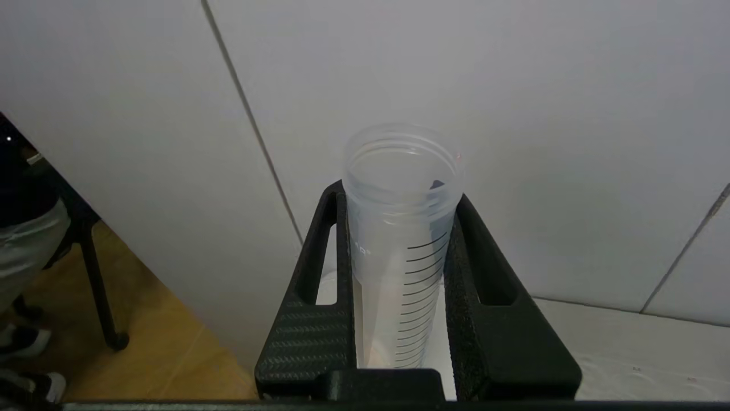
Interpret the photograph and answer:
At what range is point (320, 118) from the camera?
1.118 feet

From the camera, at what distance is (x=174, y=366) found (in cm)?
126.2

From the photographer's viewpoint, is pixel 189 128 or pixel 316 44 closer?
pixel 316 44

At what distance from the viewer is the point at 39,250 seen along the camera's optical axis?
104.0 centimetres

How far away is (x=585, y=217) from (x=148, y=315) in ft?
5.158

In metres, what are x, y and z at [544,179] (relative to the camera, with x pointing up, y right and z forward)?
(0.021, 0.163, 0.326)

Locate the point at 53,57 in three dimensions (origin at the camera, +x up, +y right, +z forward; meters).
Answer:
(0.153, -0.325, 0.385)

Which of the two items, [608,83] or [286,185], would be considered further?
[286,185]

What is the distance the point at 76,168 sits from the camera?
544 mm

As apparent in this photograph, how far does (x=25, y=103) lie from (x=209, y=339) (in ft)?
3.481

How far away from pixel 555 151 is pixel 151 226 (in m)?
0.593

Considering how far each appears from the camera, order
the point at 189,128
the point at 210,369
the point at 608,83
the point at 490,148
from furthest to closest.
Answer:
the point at 210,369, the point at 189,128, the point at 490,148, the point at 608,83

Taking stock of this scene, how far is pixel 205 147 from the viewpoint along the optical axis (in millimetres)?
418

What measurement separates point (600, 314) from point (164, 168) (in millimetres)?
561

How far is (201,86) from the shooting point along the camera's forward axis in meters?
0.352

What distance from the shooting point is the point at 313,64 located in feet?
0.987

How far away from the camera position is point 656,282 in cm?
37.7
